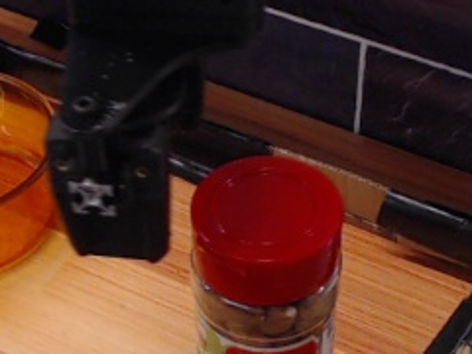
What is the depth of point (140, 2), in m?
0.287
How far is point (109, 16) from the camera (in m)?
0.291
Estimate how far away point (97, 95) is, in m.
0.277
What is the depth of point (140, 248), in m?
0.324
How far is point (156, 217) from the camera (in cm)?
30.4
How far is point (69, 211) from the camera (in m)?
0.306
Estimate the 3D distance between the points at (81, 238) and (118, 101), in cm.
5.5
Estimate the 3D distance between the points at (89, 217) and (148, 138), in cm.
3.9
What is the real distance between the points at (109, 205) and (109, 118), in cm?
2.5
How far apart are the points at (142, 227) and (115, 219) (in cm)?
0.8
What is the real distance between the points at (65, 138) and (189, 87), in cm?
7.8
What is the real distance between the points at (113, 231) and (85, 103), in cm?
5.4
